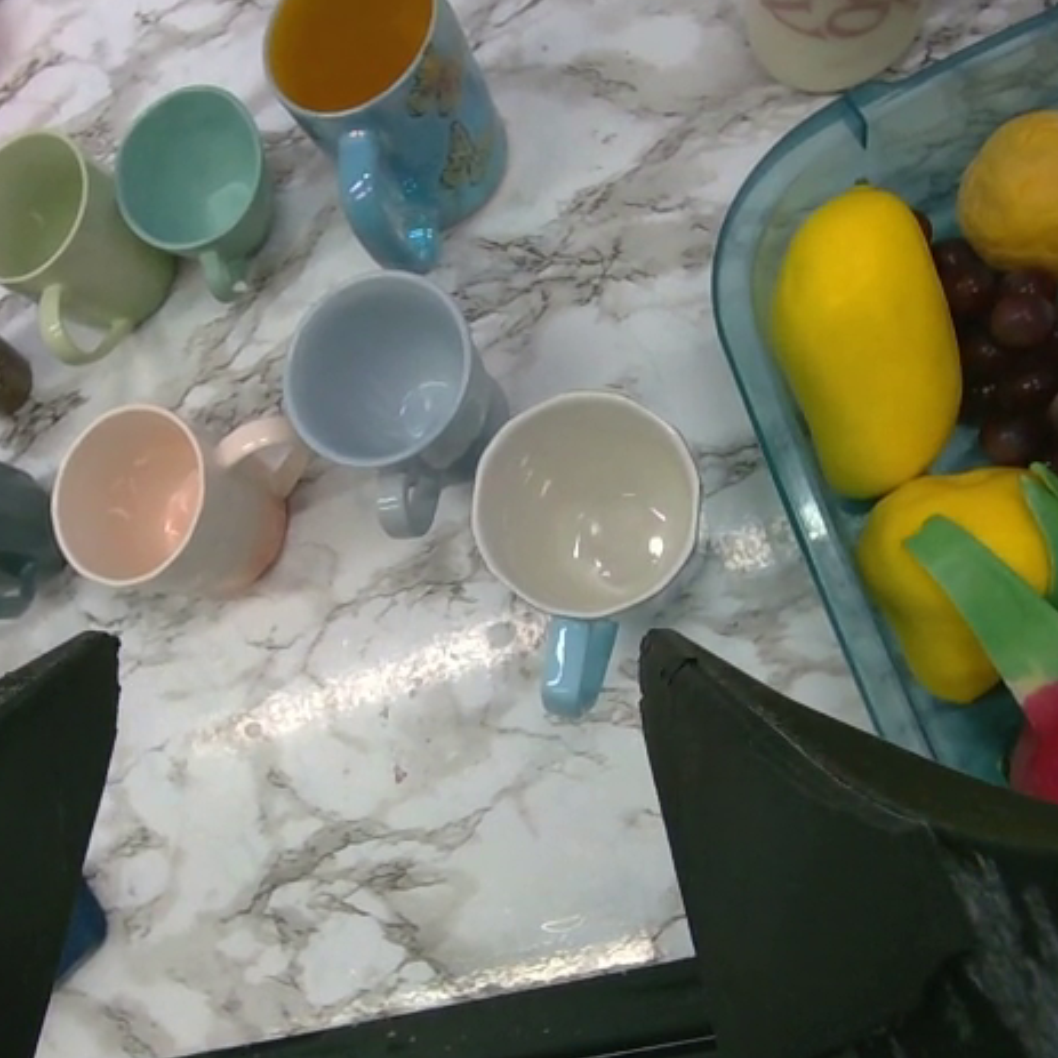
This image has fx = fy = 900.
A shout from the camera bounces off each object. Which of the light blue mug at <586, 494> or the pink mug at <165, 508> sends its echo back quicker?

the light blue mug

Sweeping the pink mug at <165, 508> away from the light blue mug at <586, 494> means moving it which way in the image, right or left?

left

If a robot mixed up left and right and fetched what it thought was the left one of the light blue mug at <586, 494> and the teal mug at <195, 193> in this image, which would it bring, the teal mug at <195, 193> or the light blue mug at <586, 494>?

the light blue mug

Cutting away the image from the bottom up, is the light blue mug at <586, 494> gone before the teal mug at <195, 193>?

yes

